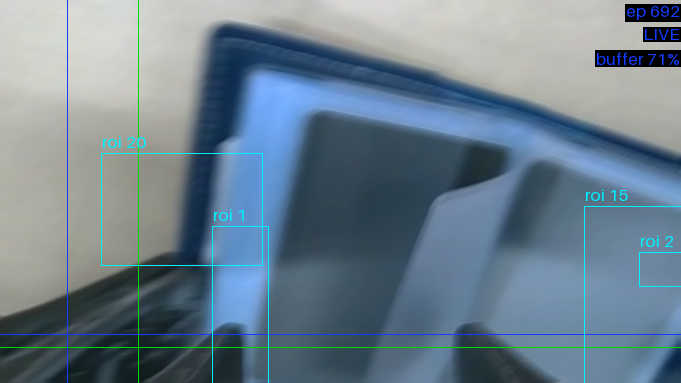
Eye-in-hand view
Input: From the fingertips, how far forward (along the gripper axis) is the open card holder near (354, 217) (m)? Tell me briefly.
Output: Looks like 0.032 metres.
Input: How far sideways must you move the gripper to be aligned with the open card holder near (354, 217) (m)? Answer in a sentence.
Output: It comes to 0.001 metres right.
